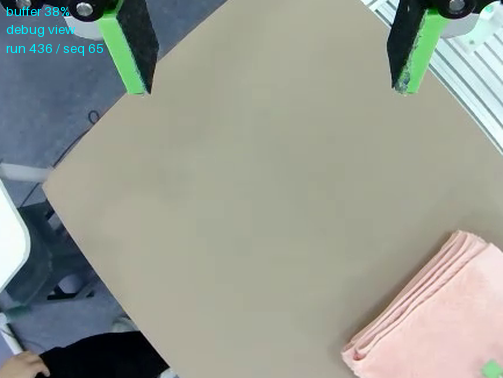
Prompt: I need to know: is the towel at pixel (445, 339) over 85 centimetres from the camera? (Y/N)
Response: N

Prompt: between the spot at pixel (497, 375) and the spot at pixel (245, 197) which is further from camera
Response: the spot at pixel (245, 197)

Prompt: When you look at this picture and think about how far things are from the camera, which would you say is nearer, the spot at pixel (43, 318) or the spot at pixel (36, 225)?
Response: the spot at pixel (36, 225)

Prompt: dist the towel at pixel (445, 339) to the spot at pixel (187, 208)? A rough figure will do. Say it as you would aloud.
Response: forty-two centimetres

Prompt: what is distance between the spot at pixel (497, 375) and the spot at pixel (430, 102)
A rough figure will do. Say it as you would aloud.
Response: thirty-nine centimetres

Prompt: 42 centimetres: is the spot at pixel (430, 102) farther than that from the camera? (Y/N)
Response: Y

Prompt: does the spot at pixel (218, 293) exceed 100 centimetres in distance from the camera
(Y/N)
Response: N

